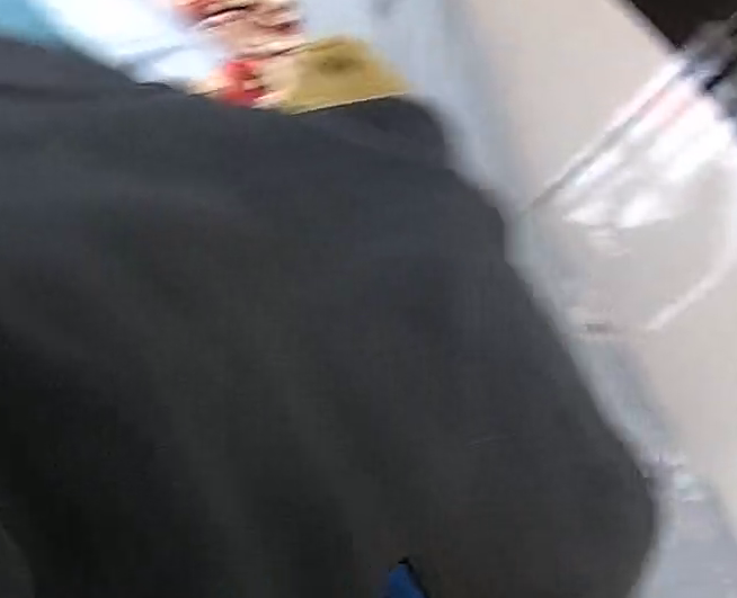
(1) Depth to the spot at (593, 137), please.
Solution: Approx. 1.62m.
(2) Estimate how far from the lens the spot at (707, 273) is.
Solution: Approx. 1.53m.
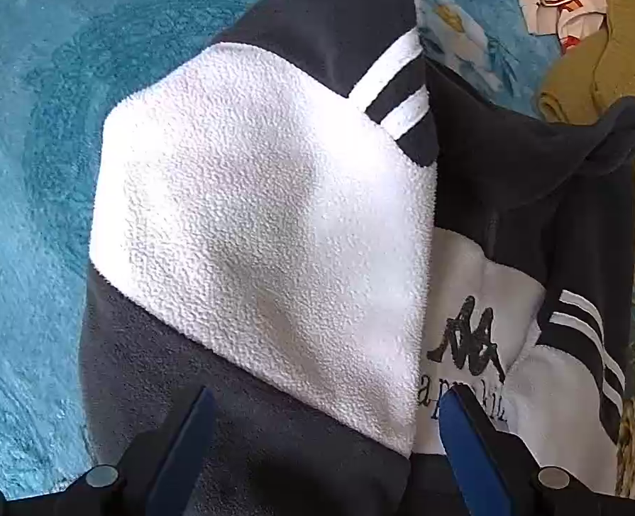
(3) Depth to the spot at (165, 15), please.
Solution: Approx. 0.21m.
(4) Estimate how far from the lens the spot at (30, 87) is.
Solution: Approx. 0.17m.
